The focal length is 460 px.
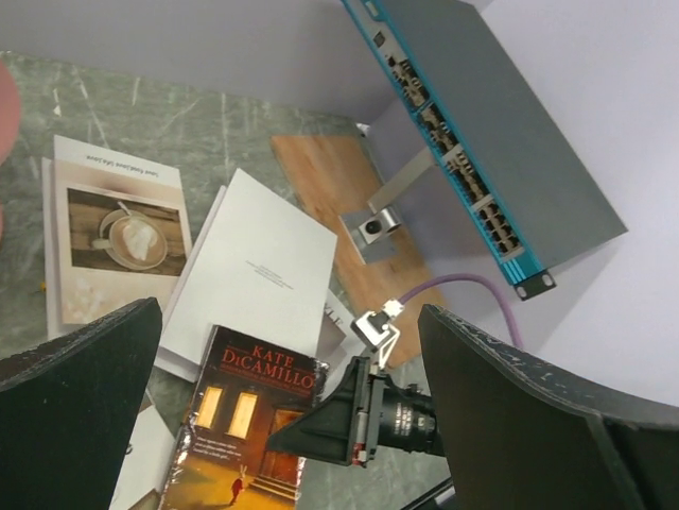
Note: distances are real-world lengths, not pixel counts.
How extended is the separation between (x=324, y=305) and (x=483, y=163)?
252mm

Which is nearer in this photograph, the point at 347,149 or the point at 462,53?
the point at 462,53

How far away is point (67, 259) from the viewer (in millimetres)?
426

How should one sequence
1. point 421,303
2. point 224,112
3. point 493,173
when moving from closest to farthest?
point 493,173 → point 224,112 → point 421,303

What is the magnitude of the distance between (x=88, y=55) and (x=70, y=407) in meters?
0.682

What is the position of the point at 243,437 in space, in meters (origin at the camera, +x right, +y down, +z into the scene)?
(-0.092, 0.174, 0.430)

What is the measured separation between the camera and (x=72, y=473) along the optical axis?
0.091 meters

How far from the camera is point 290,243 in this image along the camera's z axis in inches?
23.50

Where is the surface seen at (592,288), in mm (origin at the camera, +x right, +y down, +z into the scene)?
(393, 52, 740)

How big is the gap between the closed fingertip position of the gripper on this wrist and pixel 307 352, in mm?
393

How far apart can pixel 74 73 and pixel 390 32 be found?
43.6 cm

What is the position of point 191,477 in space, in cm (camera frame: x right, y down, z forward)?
(-13.3, 19.9, 39.7)

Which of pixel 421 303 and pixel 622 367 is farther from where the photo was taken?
pixel 421 303

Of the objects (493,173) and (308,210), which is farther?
(308,210)

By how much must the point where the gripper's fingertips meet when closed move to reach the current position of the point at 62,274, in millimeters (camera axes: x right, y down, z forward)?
(-247, 0, 267)

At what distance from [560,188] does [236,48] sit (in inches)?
20.42

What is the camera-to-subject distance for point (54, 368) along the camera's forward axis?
8.5 centimetres

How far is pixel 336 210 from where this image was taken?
808mm

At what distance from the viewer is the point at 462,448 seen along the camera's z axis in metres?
0.110

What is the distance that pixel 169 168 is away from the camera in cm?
58.1

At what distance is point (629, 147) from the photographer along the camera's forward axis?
698mm

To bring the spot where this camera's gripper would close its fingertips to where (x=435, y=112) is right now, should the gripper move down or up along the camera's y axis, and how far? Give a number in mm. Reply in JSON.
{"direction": "up", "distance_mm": 184}

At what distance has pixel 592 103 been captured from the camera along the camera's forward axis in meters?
0.730

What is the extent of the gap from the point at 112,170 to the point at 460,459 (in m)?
0.520

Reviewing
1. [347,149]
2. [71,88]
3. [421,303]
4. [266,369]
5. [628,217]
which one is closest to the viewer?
[266,369]

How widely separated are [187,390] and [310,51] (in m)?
0.585

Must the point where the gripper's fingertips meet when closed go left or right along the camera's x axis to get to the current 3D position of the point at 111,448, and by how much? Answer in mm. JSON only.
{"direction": "left", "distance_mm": 40}
